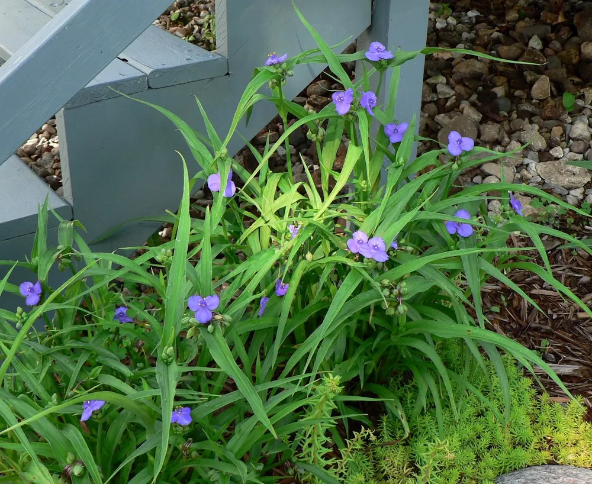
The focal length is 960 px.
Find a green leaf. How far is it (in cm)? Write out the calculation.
Location: (235, 374)
Edges: (205, 328), (276, 436)
Size in pixels = √((276 − 205)² + (436 − 328)²) = 129 px
True size ≈ 14.9 cm
Distance from the camera = focal length × true size ÷ size in pixels = 960 × 14.9 ÷ 129 = 110.9 cm
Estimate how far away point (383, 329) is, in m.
1.36
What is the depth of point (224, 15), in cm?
151.1
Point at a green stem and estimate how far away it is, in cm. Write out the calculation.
Location: (285, 122)
Edges: (280, 83), (292, 182)
Size in pixels = √((292 − 280)² + (182 − 83)²) = 100 px
True size ≈ 14.6 cm
Distance from the camera = focal length × true size ÷ size in pixels = 960 × 14.6 ÷ 100 = 140.2 cm
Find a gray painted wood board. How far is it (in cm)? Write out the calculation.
Location: (171, 60)
Edges: (124, 50), (227, 70)
Size in pixels = √((227 − 124)² + (70 − 50)²) = 105 px
True size ≈ 16.9 cm
Distance from the camera = focal length × true size ÷ size in pixels = 960 × 16.9 ÷ 105 = 154.5 cm
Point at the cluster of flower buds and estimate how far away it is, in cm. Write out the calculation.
Location: (395, 296)
Edges: (389, 280), (398, 315)
Size in pixels = √((398 − 389)² + (315 − 280)²) = 36 px
True size ≈ 4.4 cm
Distance from the camera = focal length × true size ÷ size in pixels = 960 × 4.4 ÷ 36 = 117.3 cm
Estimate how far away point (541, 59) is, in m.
2.20
